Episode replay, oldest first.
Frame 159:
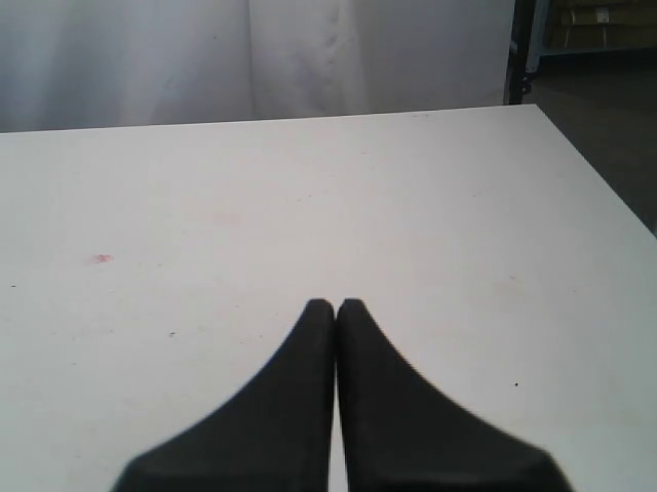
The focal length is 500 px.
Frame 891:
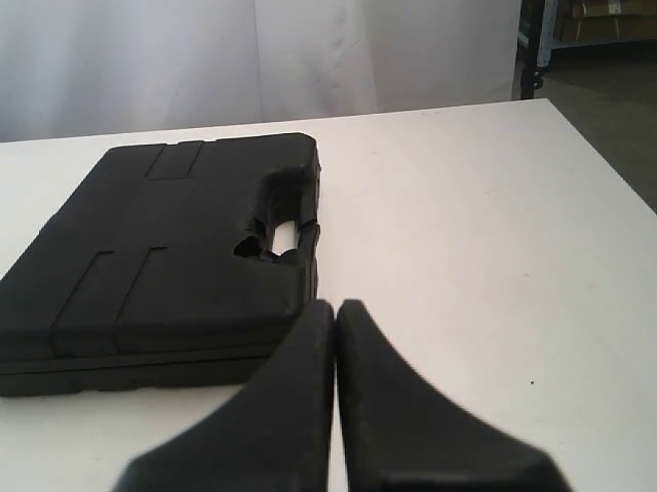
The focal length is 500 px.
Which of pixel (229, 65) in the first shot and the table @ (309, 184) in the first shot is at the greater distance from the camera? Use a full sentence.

Between pixel (229, 65) in the first shot and the table @ (309, 184) in the first shot, the greater distance from the camera belongs to pixel (229, 65) in the first shot.

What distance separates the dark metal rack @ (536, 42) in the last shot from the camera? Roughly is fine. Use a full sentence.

The camera is separated from the dark metal rack @ (536, 42) in the last shot by 35 inches.

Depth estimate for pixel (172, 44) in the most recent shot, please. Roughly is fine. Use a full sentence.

The image puts pixel (172, 44) in the most recent shot at a depth of 30 inches.

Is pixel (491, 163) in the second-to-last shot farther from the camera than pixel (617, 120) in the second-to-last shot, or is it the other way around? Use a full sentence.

As for pixel (491, 163) in the second-to-last shot and pixel (617, 120) in the second-to-last shot, the farther away is pixel (617, 120) in the second-to-last shot.

